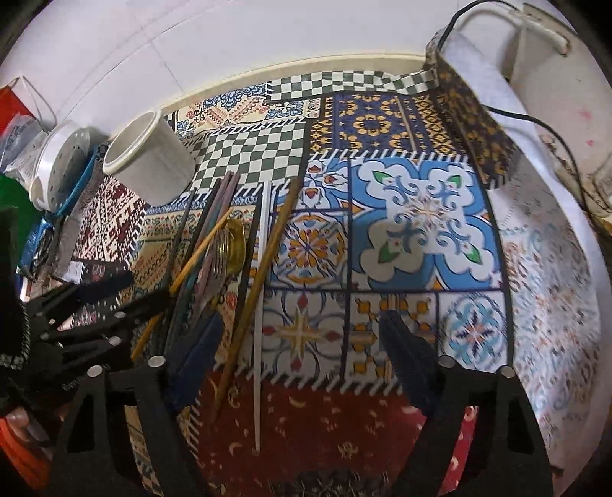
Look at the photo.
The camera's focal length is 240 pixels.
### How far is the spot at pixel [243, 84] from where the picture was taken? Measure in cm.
28.4 cm

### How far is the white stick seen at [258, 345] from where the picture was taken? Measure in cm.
16.7 cm

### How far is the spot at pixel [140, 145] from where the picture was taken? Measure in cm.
17.1 cm

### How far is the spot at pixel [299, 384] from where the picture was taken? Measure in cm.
15.0 cm

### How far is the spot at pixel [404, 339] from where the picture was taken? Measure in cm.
8.3 cm

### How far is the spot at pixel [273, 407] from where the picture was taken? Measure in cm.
14.6 cm

